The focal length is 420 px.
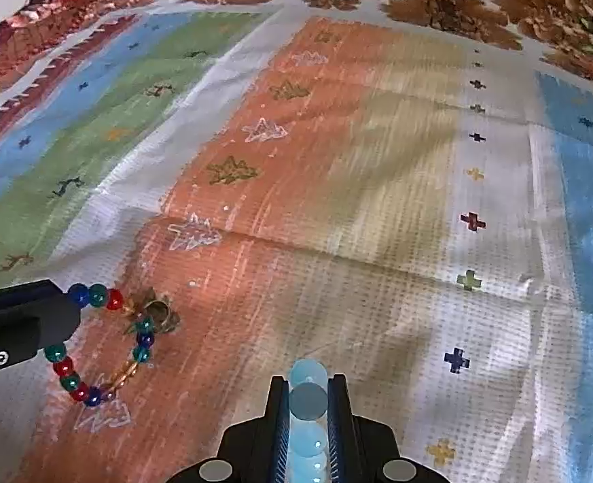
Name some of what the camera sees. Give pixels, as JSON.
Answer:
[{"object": "multicoloured glass-bead bracelet", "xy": [102, 347]}]

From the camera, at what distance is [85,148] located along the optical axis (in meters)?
0.371

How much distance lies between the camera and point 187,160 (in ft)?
1.150

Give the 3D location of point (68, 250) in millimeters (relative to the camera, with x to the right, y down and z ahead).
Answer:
(-175, 3, 288)

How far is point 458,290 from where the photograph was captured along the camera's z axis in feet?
0.835

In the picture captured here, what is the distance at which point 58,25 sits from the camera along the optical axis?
2.090ft

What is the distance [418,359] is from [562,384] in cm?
9.7

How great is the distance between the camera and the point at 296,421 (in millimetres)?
113

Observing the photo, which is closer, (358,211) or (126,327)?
(126,327)

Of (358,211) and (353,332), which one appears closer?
(353,332)

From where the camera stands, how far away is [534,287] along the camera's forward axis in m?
0.251

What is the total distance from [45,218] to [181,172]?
0.413 feet

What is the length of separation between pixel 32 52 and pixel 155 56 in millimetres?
303

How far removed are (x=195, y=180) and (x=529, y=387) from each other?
28.7 centimetres

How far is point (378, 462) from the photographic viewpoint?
76 mm

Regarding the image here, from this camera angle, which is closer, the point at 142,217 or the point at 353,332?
the point at 353,332

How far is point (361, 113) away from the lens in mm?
387

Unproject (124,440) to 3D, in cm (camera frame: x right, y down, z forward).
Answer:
(-9.8, 10.8, 20.0)
